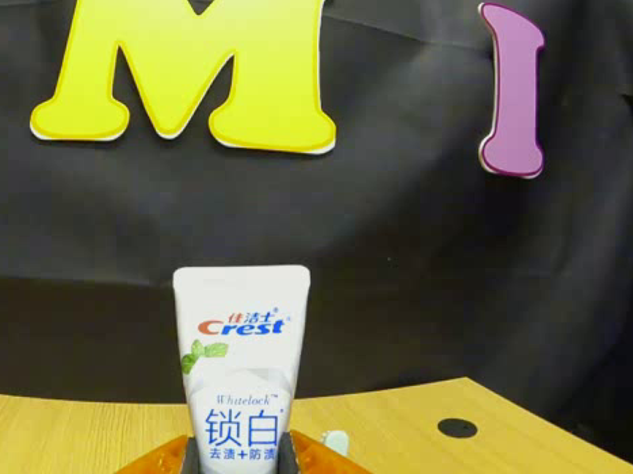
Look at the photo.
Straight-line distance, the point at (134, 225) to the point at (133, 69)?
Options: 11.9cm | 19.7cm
19.7cm
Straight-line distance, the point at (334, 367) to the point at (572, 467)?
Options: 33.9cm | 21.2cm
33.9cm
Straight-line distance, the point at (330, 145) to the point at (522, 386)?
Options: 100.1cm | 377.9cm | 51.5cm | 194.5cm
51.5cm
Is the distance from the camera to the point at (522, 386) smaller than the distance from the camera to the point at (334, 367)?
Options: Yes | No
No
